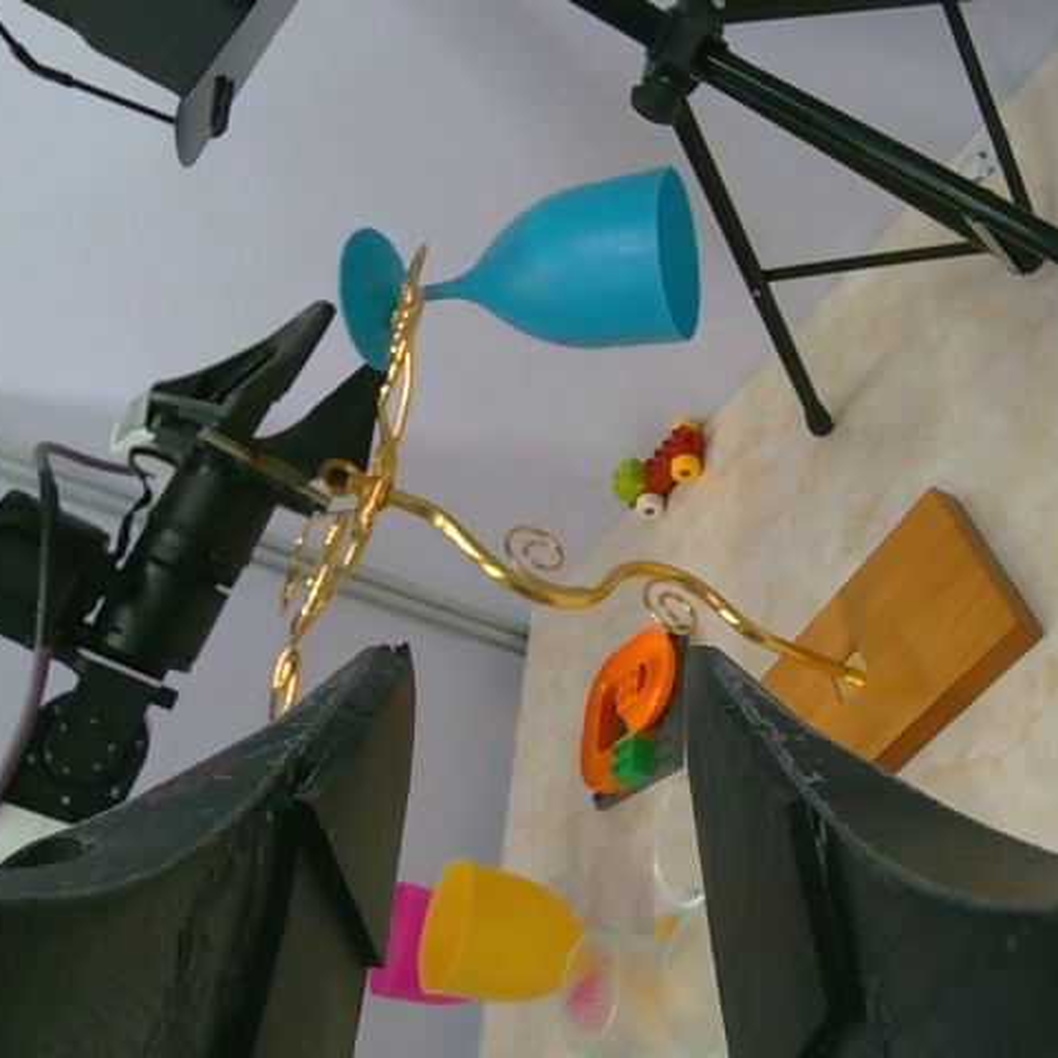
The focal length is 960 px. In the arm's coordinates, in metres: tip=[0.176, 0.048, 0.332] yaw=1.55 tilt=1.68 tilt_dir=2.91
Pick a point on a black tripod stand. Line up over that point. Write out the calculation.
Black tripod stand: at (997, 230)
Spot straight below the gripper: right of the image
Error right in the image ≈ 0.064 m (as if seen from straight overhead; perspective puts the point's pixel left of the landing spot)
Error up in the image ≈ 0.307 m
Image right, in the arm's axes = (cos(yaw), sin(yaw)) = (cos(1.55), sin(1.55)) = (0.021, 1.000)
Image up, in the arm's axes = (-sin(yaw), cos(yaw)) = (-1.000, 0.021)
Move = error right × image right + error up × image up = 0.064 × (0.021, 1.000) + 0.307 × (-1.000, 0.021) = (-0.306, 0.070) m
Goal = tip + move = (0.176, 0.048) + (-0.306, 0.070) = (-0.130, 0.118) m
Distance to move = √((-0.306)² + 0.070²) = 0.314 m
Lined up before the move (within 0.02 m)? 0.314 ≥ 0.02, so no
